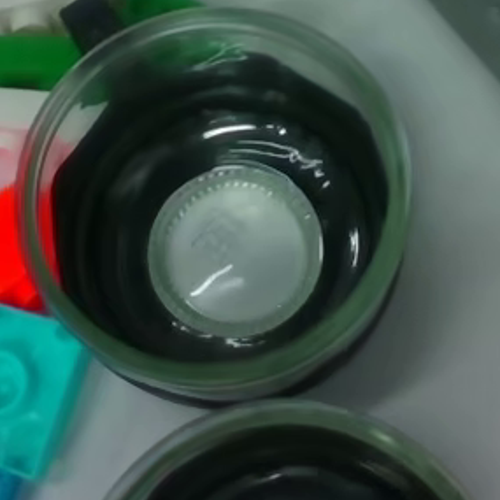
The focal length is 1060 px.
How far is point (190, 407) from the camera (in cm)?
23.0
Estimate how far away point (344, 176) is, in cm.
23.0
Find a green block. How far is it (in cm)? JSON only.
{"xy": [27, 60], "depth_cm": 25.4}
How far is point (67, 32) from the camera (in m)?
0.26
